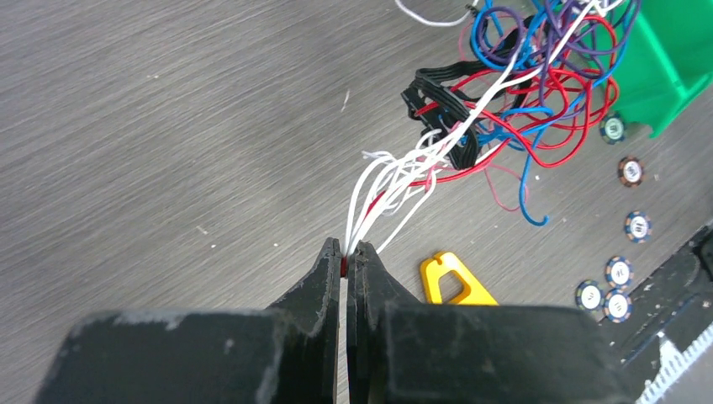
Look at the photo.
Q: Report the depth value at the spot at (663, 231).
[a] 283 millimeters
[b] 781 millimeters
[c] 470 millimeters
[d] 1295 millimeters
A: c
Q: How far into the scene is the spot at (319, 176), counting from the camera?
[a] 126 millimeters
[b] 361 millimeters
[c] 213 millimeters
[d] 75 millimeters
A: b
Q: what is distance between the spot at (614, 273) and the spot at (663, 231)
[a] 353 millimeters
[b] 154 millimeters
[c] 233 millimeters
[d] 102 millimeters
A: d
Q: So how far away from us is the spot at (663, 265) in this picture?
[a] 963 millimeters
[b] 467 millimeters
[c] 110 millimeters
[d] 227 millimeters
A: b
